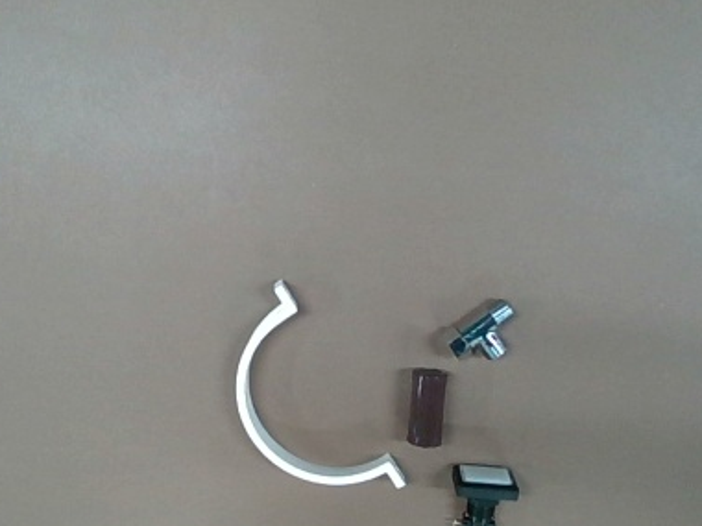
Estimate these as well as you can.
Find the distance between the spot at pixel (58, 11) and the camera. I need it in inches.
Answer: Around 22.7 in
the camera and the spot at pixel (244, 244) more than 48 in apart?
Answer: Nope
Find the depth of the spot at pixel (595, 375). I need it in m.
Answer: Around 0.606 m
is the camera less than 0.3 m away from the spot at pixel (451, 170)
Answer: Nope
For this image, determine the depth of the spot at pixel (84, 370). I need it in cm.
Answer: Around 60.5 cm
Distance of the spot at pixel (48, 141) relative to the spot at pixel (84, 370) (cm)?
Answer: Around 19.6 cm
